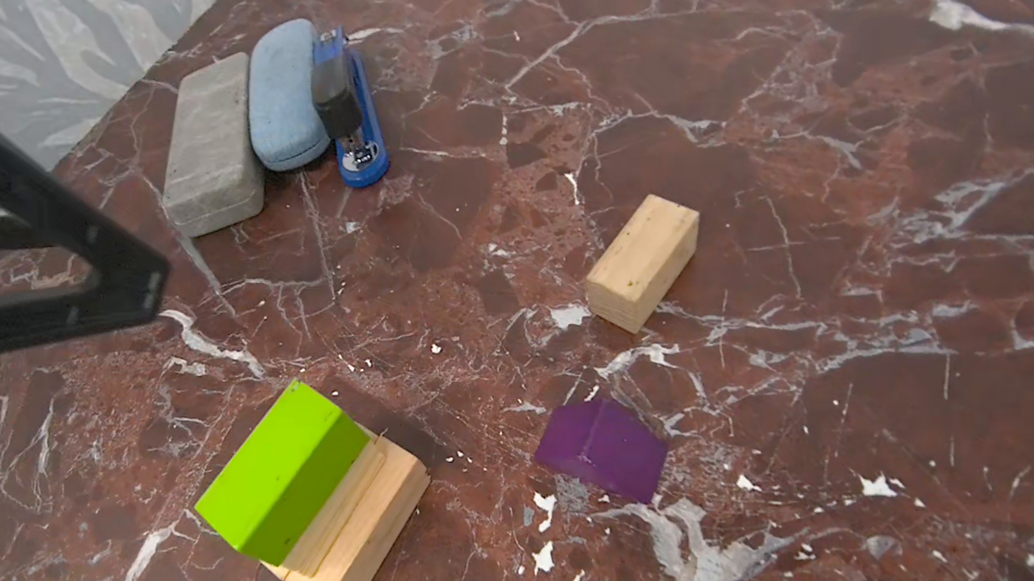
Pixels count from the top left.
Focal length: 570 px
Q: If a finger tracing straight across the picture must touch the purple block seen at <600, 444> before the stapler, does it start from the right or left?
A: right
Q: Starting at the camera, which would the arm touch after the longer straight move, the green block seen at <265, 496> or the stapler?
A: the stapler
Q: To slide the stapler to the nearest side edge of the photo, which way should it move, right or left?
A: left
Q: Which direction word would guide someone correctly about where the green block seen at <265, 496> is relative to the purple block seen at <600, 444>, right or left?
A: left
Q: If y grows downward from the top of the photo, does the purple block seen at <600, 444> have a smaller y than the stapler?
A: no
